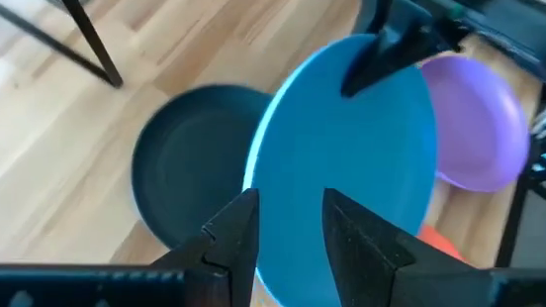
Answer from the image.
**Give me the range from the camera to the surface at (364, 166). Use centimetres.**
26.2

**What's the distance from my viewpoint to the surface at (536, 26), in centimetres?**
14.9

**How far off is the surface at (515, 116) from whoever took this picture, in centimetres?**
46.7

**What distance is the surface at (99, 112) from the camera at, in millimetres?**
345

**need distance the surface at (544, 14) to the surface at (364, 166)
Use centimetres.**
14.6

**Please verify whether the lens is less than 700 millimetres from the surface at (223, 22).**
Yes.

